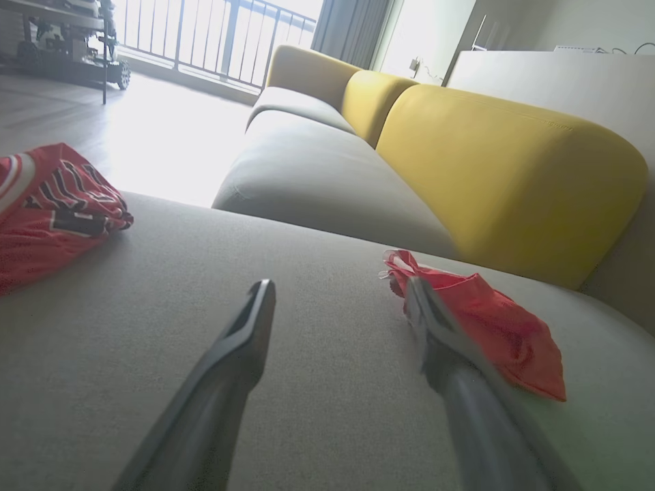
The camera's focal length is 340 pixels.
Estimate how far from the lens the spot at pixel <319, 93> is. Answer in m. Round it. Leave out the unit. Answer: 2.38
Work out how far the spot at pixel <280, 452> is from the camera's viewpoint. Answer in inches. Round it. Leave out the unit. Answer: 9
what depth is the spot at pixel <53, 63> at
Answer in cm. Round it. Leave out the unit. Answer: 209
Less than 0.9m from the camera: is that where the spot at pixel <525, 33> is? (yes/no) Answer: No.
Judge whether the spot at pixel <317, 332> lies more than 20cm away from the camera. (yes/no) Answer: Yes.
